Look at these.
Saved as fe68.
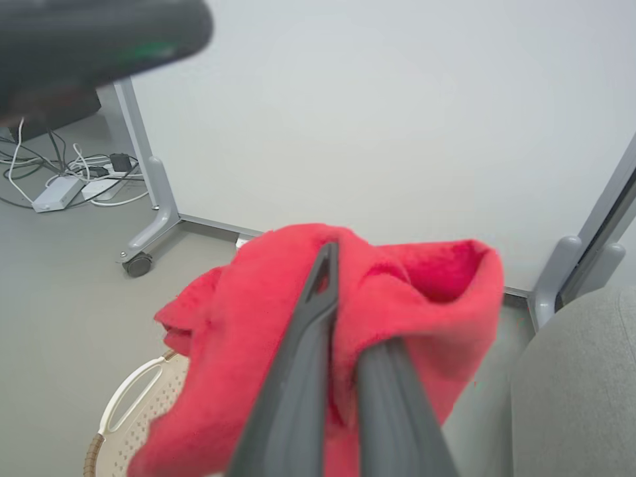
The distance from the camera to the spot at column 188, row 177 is 830 mm.
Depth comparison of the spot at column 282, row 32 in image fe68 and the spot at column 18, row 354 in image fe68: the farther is the spot at column 18, row 354 in image fe68.
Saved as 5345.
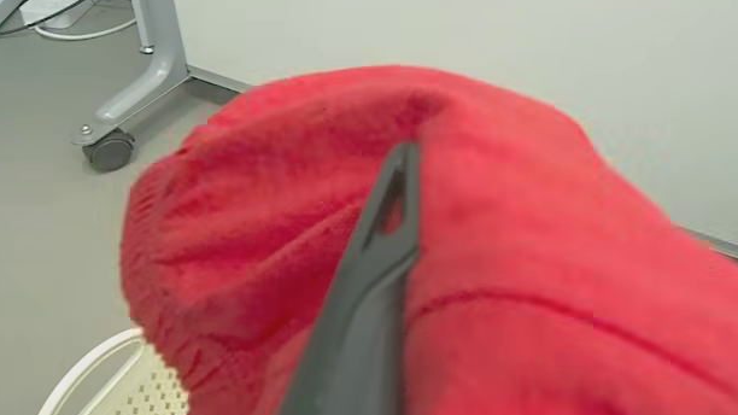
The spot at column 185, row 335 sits 128 mm from the camera.
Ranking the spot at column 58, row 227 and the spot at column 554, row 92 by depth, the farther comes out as the spot at column 58, row 227.
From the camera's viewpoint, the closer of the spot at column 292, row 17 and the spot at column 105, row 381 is the spot at column 105, row 381.
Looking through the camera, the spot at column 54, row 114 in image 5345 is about 952 mm away.
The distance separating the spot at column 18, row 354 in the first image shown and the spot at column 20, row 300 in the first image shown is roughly 170 mm.
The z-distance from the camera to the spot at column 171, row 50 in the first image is 85 mm.
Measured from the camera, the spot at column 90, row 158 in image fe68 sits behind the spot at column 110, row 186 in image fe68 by 205 mm.
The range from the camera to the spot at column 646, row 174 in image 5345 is 666 mm.
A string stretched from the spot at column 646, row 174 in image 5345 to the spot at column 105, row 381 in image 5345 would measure 584 mm.
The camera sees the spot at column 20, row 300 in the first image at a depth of 778 mm.
